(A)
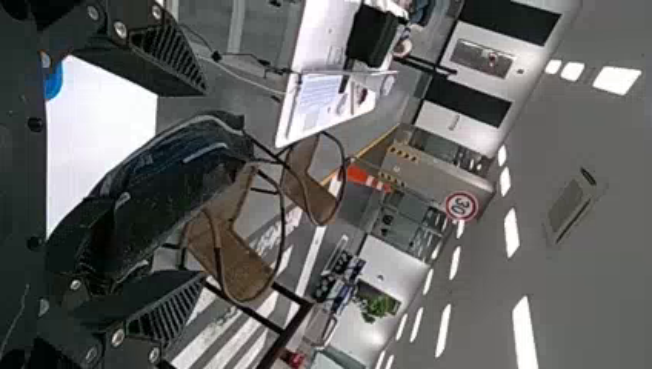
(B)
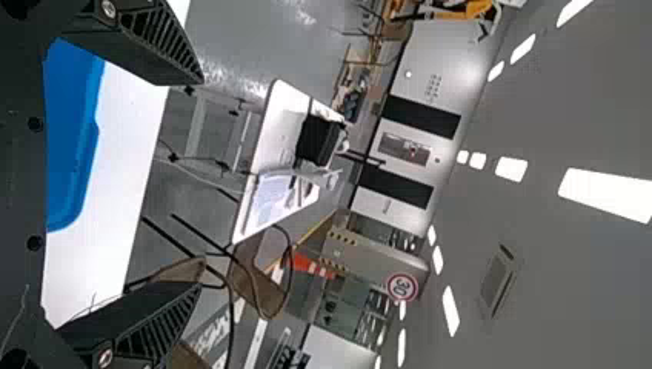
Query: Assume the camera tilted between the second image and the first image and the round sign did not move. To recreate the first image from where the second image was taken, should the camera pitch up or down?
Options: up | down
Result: down
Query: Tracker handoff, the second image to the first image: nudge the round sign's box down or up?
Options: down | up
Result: up
